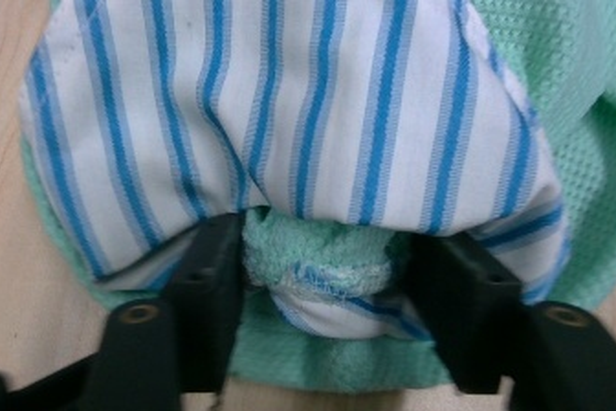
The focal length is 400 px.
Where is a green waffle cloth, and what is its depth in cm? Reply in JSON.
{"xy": [572, 43], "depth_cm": 8.0}
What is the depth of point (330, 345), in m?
0.098
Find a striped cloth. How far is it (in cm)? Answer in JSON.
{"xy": [321, 109], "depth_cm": 7.4}
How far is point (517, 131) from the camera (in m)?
0.072
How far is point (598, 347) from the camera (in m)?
0.058
